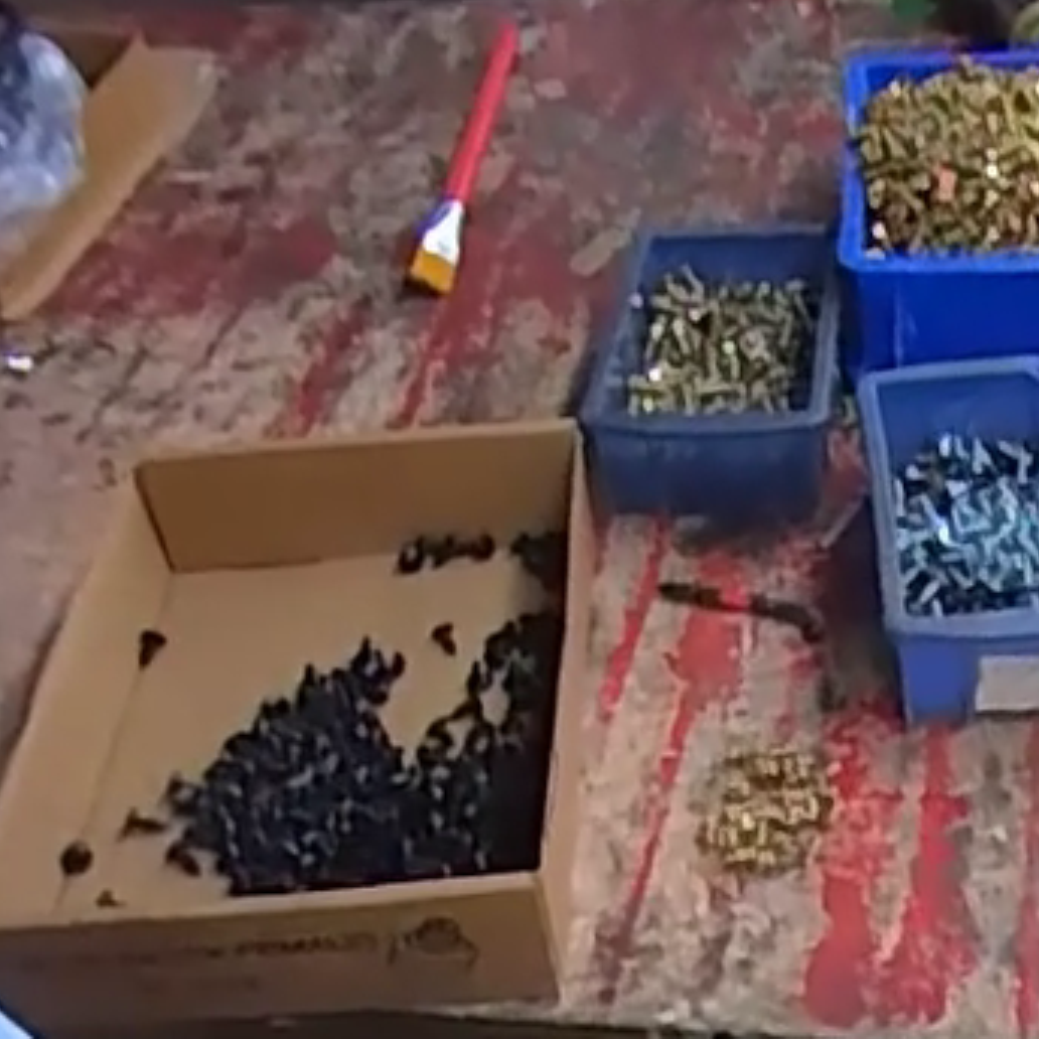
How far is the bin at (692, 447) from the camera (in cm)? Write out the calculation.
Edges: (724, 228), (724, 527)
Actual size ≈ 12.5 cm
Size in pixels = 527 - 228 = 299 px
Focal length ≈ 1700 px
Depth = focal length * actual size / size in pixels = 1700 * 12.5 / 299 = 71.1 cm
